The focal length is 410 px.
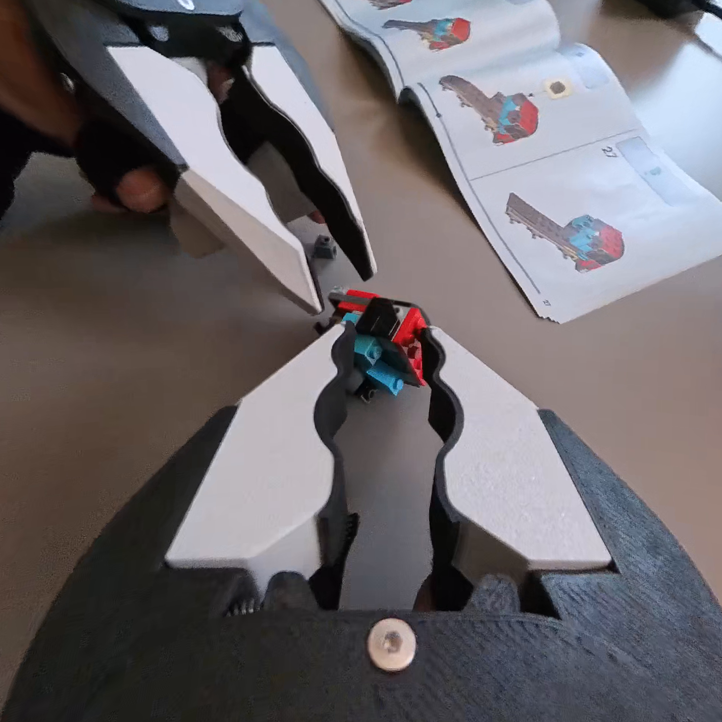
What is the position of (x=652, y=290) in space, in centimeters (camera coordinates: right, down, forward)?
(14.9, -3.6, 19.5)

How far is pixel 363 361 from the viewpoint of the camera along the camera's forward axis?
154mm

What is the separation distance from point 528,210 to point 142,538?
231mm

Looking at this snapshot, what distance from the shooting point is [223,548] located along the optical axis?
66 mm

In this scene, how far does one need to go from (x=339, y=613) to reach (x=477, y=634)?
0.060 feet

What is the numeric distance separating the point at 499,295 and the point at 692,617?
166 mm

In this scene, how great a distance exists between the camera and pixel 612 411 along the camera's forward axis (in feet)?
0.559

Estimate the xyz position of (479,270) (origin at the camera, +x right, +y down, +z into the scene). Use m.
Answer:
(0.064, -0.047, 0.210)

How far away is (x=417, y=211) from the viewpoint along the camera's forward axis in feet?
0.763

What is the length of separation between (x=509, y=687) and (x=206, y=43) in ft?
0.703

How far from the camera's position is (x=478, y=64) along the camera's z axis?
26.9cm

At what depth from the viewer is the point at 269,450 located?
84 mm

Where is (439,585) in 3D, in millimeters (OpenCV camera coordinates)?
(30, 84, 149)

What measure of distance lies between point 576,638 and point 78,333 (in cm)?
24.1

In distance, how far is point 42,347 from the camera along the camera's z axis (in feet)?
0.701

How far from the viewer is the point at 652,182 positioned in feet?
0.736

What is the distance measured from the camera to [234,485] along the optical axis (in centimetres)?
7.7

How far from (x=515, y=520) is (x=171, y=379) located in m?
0.175
